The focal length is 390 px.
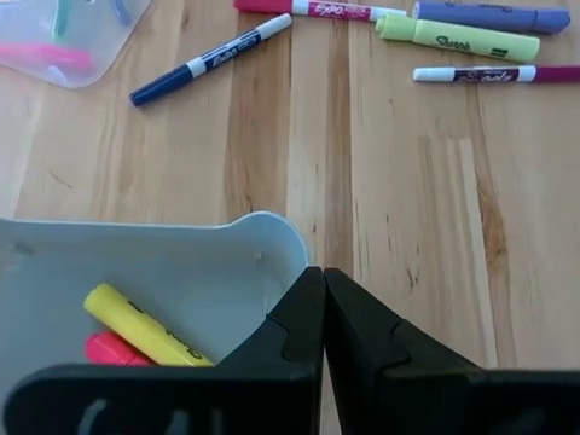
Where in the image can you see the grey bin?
[145,230]

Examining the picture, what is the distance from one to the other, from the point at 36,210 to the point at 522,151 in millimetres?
337

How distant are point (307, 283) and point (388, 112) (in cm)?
22.5

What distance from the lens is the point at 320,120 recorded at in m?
0.283

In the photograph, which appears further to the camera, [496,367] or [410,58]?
[410,58]

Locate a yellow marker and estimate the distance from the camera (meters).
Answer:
(140, 328), 0.216 meters

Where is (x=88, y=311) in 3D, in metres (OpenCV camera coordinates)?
(-0.115, 0.053, 0.222)

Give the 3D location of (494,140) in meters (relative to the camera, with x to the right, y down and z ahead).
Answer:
(0.148, -0.056, 0.281)

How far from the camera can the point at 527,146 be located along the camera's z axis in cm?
28.1

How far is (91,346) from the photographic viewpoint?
0.216 meters

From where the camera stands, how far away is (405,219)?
26.1 cm

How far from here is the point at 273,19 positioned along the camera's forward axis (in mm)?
300

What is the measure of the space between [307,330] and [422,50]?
29.7 cm

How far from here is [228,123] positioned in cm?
28.0

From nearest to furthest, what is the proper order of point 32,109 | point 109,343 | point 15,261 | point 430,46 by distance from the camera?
point 109,343, point 15,261, point 32,109, point 430,46

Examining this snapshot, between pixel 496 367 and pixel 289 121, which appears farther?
pixel 289 121

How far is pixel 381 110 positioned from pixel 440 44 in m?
0.074

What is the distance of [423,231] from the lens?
0.848ft

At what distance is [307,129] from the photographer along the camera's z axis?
0.280 metres
